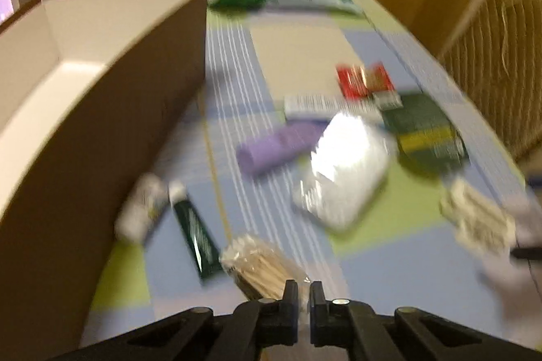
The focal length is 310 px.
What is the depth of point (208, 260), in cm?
21.2
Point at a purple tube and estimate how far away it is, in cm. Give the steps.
Location: (279, 147)
Edge pixels: (276, 130), (289, 161)
Size in pixels = sqrt((289 - 276)**2 + (161 - 130)**2) = 34 px
Physical size ~ 2.9 cm
Distance = focal length * physical size / size in pixels = 310 * 2.9 / 34 = 26.4 cm
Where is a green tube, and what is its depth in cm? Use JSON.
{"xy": [195, 235], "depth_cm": 21.5}
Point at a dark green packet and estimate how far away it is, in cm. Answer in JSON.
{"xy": [429, 136], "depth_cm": 29.4}
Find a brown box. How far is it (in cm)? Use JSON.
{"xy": [87, 149], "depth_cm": 14.2}
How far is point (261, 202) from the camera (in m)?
0.252
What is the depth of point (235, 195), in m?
0.250
